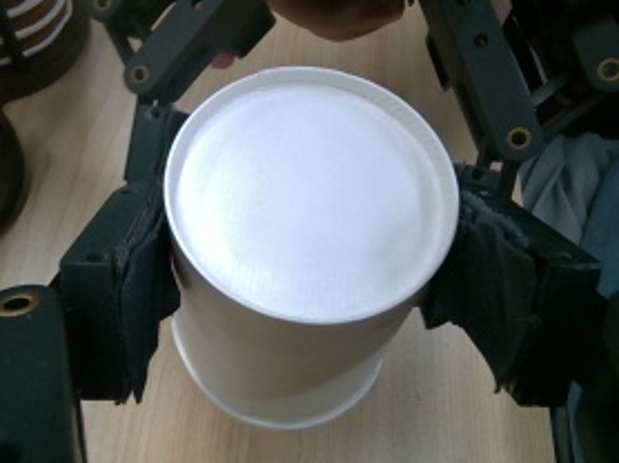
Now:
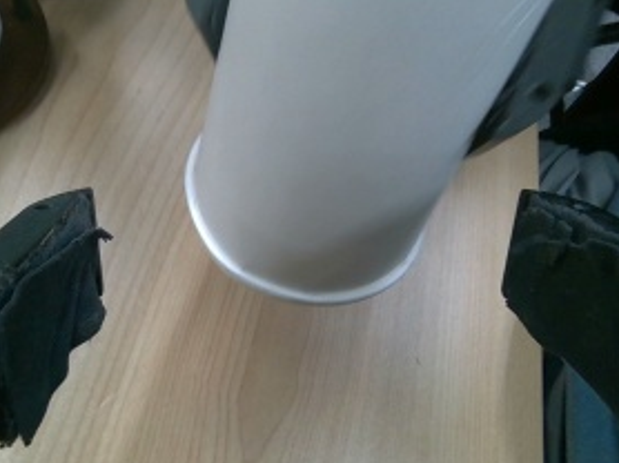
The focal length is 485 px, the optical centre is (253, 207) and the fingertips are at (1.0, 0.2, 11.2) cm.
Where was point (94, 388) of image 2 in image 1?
out of view
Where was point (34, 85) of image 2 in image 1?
[13, 195]
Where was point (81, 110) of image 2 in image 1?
[61, 205]
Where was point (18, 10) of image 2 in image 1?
out of view
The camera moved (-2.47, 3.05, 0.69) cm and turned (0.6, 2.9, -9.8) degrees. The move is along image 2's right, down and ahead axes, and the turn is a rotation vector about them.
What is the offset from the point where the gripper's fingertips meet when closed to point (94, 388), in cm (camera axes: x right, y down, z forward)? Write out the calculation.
In image 1: out of view, so can't triangulate
Estimated depth ≈ 17.5 cm
Right of the camera = (x − centre x) × depth / focal length = (94 − 253) × 17.5 / 485 = -5.7 cm
Down from the camera = (y − centre y) × depth / focal length = (388 − 207) × 17.5 / 485 = 6.5 cm
From the fingertips = (right, down, depth) − fingertips = (-5.7, 6.5, 17.5) − (1.0, 0.2, 11.2) = (-6.7, 6.3, 6.3) cm
If I closed now, would that point be between the fingertips? no
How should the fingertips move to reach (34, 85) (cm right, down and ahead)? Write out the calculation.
In image 1: (13, 195)
Lens distortion: small
Corrected for the turn = (13, 195) rotated by (-0.6, -2.9, 9.8) degrees = (-13, 156)
Disparity in y = 156 − 85 = 71 px
Pixels from centre = 156 − 207 = -51 px
Depth = (focal length × move down − pixels from centre × move ahead) / disparity = (485 × 3.05 − (-51) × 0.69) / 71 = (1479.25 − (-35.19)) / 71 = 1514.44 / 71 = 21.3 cm
Right of the camera = (x − centre x) × depth / focal length = (34 − 253) × 21.3 / 485 = -9.6 cm
Down from the camera = (y − centre y) × depth / focal length = (85 − 207) × 21.3 / 485 = -5.4 cm
From the fingertips = (right, down, depth) − fingertips = (-9.6, -5.4, 21.3) − (1.0, 0.2, 11.2) = (-10.6, -5.6, 10.1) cm
If I closed now, would that point be between the fingertips? no
